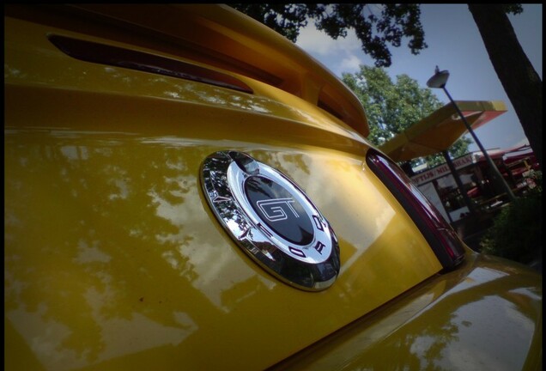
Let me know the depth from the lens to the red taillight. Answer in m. I'd estimate 0.598 m.
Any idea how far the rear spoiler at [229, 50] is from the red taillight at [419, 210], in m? ~0.383 m
